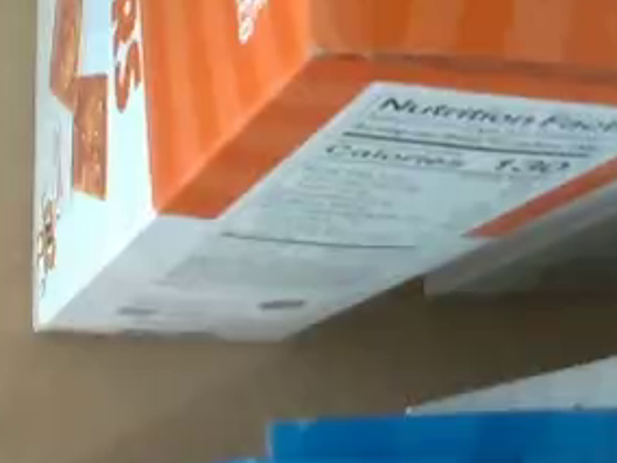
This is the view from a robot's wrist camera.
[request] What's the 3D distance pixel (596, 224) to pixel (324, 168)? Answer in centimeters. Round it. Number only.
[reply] 12
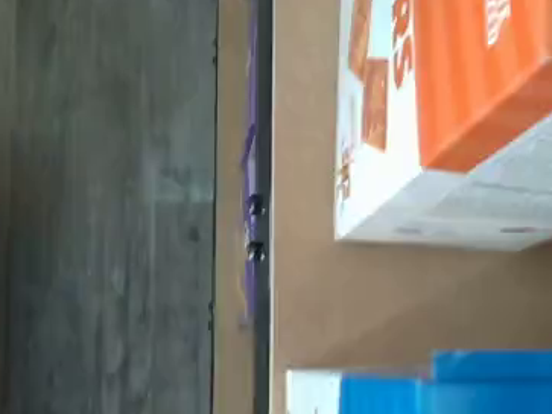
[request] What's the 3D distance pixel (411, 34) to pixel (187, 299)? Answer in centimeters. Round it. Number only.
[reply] 84
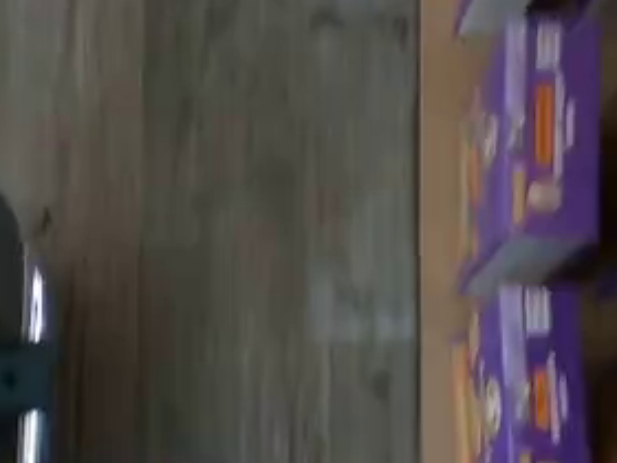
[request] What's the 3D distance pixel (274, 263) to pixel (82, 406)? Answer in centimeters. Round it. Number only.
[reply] 19
